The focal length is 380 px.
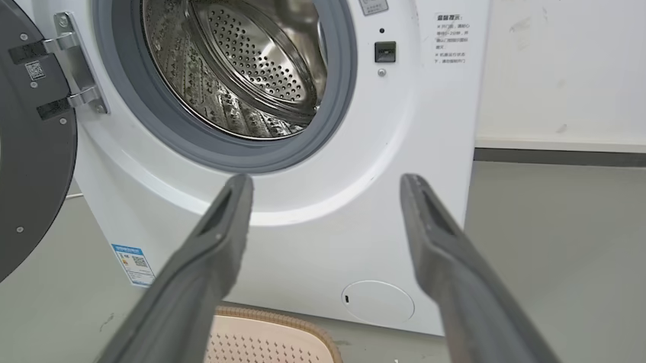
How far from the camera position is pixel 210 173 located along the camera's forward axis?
561mm

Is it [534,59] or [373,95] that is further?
[534,59]

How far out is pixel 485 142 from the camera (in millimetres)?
1024

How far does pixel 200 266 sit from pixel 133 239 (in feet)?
2.221

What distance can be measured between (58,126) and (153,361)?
54.4 cm

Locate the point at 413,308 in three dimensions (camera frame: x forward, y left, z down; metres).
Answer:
(0.596, -0.140, 0.197)

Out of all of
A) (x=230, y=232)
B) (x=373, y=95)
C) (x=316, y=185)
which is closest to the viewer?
(x=230, y=232)

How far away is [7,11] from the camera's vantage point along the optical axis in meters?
0.411

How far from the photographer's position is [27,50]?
438mm

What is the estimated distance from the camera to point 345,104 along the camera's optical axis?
1.468 ft

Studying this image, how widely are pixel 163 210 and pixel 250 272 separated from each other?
0.574 ft

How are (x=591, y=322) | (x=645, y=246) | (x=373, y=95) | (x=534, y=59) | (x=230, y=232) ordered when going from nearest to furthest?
(x=230, y=232) → (x=373, y=95) → (x=591, y=322) → (x=645, y=246) → (x=534, y=59)

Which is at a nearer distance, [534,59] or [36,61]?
[36,61]

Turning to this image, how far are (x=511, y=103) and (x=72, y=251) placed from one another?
117.6 centimetres

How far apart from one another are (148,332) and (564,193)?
1.068 m

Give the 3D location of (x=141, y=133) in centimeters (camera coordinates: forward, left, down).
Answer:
(55.1, 27.0, -7.2)

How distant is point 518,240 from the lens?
82.2 cm

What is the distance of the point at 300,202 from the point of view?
54.4 centimetres

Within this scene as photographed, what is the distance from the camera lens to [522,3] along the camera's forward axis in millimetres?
833

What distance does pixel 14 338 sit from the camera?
73.2 cm

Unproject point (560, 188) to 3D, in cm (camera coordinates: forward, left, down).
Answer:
(94.2, -59.2, 1.8)

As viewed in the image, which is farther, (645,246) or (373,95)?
(645,246)

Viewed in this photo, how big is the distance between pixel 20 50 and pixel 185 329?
0.529m
